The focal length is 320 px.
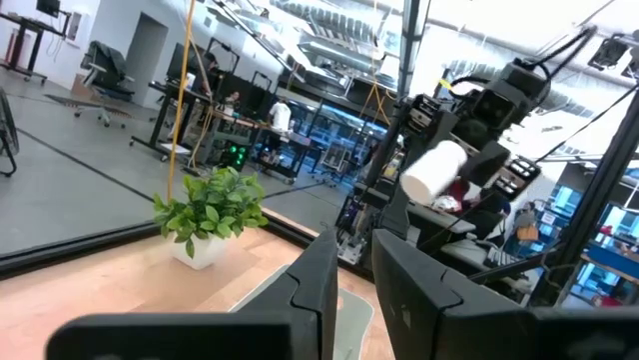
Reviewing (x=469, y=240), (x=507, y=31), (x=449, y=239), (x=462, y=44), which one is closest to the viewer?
(x=449, y=239)

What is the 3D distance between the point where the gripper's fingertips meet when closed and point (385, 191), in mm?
1289

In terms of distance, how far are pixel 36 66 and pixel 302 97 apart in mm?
3334

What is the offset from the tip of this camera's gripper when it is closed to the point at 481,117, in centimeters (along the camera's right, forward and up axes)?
(19.9, 31.2, 10.5)

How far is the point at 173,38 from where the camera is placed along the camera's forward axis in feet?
14.816

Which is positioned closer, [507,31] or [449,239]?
[449,239]

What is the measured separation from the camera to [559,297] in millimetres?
699

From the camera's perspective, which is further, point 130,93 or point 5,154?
point 130,93

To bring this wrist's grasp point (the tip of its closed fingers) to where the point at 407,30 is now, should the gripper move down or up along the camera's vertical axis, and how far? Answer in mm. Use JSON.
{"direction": "up", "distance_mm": 1470}

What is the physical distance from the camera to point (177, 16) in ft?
14.641

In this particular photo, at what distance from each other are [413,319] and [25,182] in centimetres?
285.4

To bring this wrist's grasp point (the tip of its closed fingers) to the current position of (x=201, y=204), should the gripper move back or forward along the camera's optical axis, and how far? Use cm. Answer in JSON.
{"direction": "forward", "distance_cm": 34.4}

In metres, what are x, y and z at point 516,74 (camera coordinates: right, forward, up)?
(0.257, 0.423, 0.143)

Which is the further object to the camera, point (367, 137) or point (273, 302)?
point (367, 137)

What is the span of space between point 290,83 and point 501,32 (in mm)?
2819

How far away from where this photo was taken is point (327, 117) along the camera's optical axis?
4832mm

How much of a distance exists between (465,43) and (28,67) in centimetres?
518.6

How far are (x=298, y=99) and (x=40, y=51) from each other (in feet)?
10.636

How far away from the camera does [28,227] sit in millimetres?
1691

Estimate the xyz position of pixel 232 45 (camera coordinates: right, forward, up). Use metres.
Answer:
(-1.291, 4.615, 1.971)

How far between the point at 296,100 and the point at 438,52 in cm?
209.8

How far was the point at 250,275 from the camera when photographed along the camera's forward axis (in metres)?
0.548

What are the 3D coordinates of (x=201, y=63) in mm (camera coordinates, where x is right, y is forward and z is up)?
(-1440, 3827, 1422)

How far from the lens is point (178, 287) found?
1.431 ft

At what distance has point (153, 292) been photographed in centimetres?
40.6

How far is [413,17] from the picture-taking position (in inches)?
112.53

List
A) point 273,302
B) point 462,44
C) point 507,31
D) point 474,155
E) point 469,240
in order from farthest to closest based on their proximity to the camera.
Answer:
point 462,44 > point 507,31 > point 469,240 > point 474,155 > point 273,302
